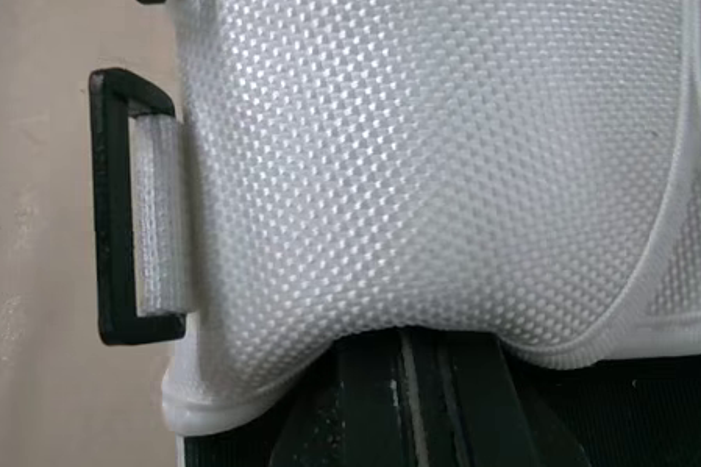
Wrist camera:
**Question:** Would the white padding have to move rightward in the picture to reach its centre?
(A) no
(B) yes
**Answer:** (B)

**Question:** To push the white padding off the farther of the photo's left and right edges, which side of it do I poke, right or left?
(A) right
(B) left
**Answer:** (B)

